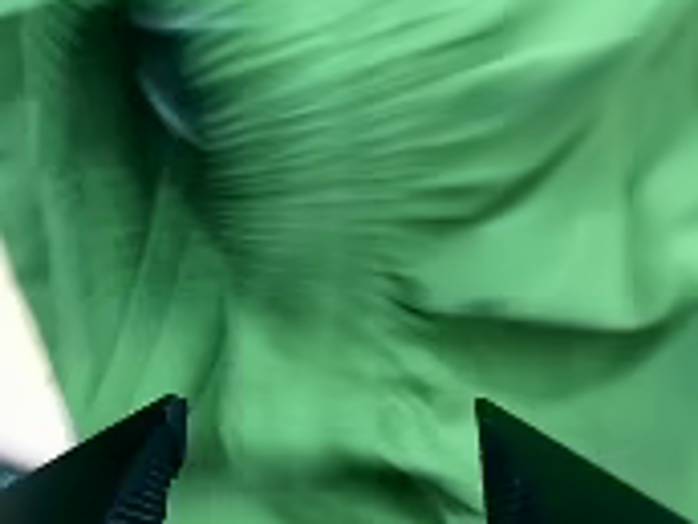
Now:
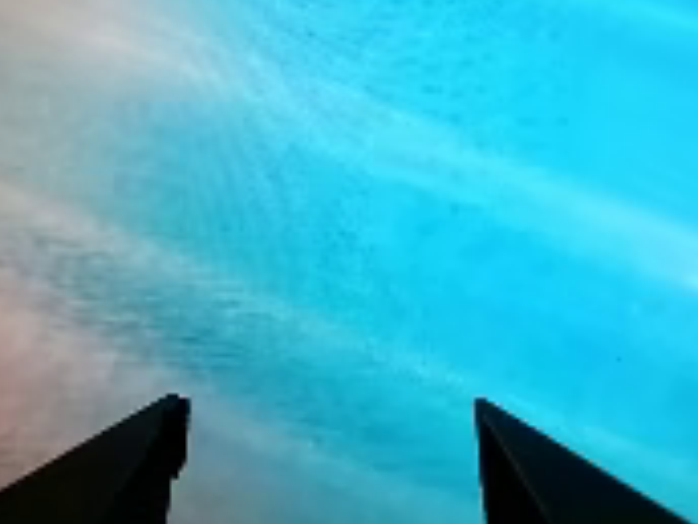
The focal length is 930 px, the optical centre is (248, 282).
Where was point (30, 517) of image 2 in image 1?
on the gripper
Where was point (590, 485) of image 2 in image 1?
on the gripper
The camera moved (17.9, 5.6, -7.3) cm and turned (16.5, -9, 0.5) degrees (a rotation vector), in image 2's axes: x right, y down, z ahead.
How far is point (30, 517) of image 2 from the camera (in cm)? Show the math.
In image 1: it moves with the camera, so can't triangulate
Estimated depth ≈ 11.6 cm
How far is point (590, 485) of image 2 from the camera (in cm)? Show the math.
In image 1: it moves with the camera, so can't triangulate
Estimated depth ≈ 12.6 cm
